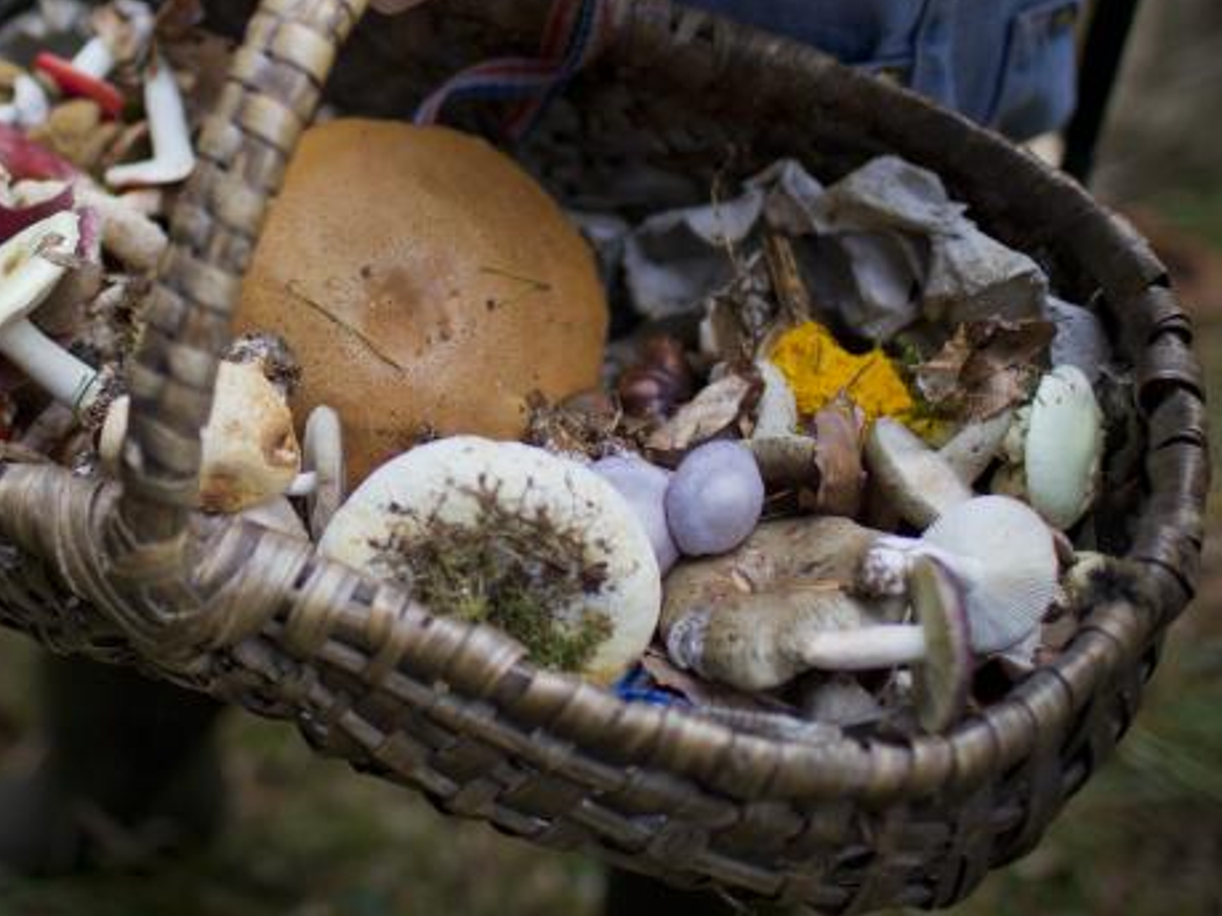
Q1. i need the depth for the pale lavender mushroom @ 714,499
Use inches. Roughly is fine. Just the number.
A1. 28

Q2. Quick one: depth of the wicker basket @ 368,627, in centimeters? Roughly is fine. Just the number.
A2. 64

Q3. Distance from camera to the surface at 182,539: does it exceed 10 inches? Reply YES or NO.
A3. YES

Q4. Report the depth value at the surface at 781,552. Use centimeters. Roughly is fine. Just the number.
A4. 73

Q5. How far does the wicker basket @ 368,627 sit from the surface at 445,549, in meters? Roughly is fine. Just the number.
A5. 0.05

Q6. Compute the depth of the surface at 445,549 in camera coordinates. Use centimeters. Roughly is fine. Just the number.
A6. 69

